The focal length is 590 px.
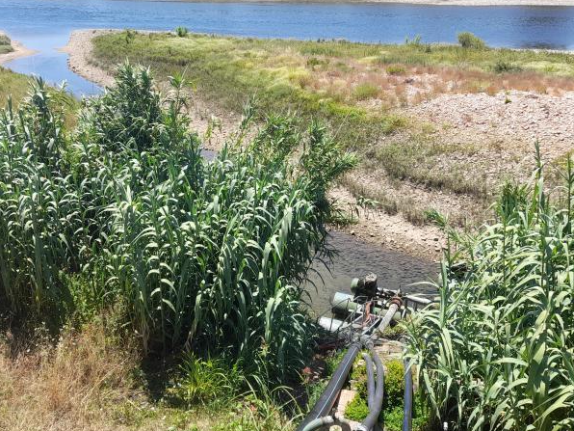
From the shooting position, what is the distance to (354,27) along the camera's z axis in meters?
57.0

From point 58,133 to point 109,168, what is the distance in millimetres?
888

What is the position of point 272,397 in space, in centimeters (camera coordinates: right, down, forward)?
(-13, 155, 504)

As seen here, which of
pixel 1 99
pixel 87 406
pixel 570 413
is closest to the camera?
pixel 570 413

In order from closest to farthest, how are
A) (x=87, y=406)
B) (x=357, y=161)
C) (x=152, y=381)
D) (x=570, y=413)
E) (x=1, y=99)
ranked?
(x=570, y=413)
(x=87, y=406)
(x=152, y=381)
(x=357, y=161)
(x=1, y=99)

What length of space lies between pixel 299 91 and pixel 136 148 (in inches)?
638

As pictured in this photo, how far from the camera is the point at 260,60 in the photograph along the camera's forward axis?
1151 inches

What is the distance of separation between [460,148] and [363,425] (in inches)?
558

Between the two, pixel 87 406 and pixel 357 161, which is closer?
pixel 87 406

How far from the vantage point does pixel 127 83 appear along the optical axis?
277 inches

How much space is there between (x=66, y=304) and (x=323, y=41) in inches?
1444

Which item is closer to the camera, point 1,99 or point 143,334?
point 143,334

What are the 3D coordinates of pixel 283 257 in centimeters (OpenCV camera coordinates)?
(-4, 42, 586)

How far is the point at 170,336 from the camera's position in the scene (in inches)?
216

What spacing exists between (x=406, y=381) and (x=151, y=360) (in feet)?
8.27

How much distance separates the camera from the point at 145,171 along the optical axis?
659 cm

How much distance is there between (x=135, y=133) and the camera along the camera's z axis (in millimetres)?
7154

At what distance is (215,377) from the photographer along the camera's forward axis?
4.94 meters

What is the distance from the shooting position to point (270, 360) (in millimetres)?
5203

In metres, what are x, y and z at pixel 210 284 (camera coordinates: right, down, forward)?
(-0.71, 0.64, 5.42)

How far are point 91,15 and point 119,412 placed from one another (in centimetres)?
6698

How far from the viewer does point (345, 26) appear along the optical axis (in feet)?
189
